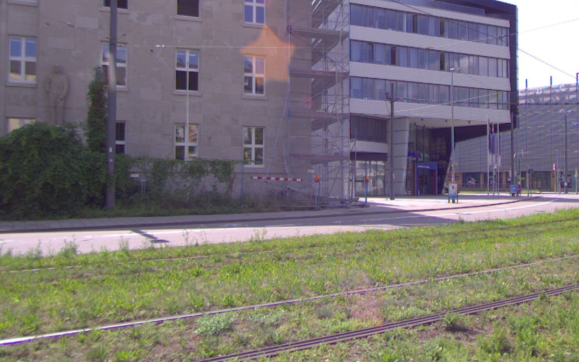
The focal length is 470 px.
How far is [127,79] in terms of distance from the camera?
22664mm

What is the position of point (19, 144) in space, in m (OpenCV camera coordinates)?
(-8.84, -1.18, 16.46)

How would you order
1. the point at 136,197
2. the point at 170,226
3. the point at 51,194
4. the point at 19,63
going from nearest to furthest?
the point at 170,226 < the point at 51,194 < the point at 136,197 < the point at 19,63

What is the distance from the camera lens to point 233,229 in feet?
46.7

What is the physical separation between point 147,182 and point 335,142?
897 centimetres

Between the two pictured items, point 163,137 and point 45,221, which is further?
point 163,137

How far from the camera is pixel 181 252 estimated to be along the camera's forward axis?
9.33 meters

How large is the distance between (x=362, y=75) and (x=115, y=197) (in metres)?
34.5

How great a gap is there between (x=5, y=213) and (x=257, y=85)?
16.8 m

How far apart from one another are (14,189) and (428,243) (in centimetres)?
1386

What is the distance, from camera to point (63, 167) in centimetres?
1719

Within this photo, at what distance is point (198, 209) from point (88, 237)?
646 centimetres

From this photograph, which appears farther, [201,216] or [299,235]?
[201,216]

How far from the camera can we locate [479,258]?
8.15 metres

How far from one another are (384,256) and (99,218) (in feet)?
37.6

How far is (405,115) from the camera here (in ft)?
165

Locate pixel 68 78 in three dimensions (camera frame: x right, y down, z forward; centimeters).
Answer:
(-982, -443, 2211)

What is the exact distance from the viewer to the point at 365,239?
11.4 m

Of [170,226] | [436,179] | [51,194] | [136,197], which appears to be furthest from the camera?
[436,179]

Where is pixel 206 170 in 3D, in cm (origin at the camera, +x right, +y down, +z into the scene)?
(-333, -43, 1976)

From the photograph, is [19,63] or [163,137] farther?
[19,63]

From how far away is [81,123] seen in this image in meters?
18.9

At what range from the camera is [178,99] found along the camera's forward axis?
76.1ft
